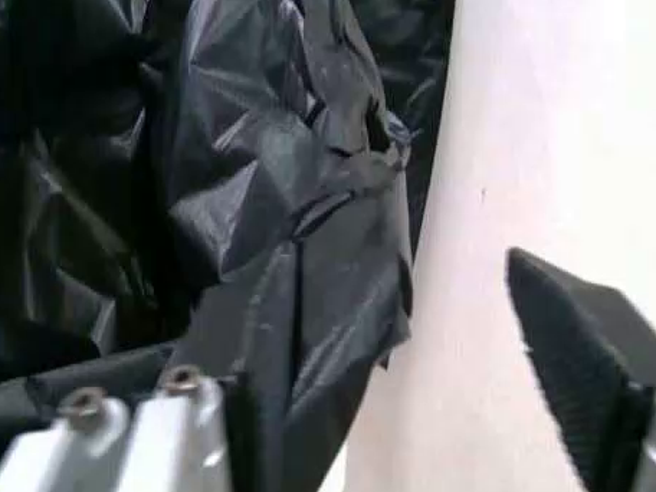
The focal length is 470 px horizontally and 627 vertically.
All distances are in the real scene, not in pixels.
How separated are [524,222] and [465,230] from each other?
0.188 feet

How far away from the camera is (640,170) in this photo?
16.89 inches

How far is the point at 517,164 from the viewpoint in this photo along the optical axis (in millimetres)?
455

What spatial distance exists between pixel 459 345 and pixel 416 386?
56mm

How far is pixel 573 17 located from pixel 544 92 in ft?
0.180

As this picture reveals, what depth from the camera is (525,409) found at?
47.1 centimetres

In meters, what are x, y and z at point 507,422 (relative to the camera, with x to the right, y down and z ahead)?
(0.188, 0.138, 0.475)

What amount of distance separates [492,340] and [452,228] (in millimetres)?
96

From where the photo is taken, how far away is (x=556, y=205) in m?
0.449

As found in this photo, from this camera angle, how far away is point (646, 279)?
43.5cm

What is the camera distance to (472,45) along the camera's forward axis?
457mm

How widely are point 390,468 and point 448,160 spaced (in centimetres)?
25.7

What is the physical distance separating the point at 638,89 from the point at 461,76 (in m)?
0.161

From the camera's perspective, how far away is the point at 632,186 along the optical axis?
0.432 meters

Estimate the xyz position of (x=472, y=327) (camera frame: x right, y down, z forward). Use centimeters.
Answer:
(15.0, 6.3, 47.6)

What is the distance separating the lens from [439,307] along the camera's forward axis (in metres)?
0.482

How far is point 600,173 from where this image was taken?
17.22 inches

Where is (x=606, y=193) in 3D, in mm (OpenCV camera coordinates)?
(267, -38, 437)
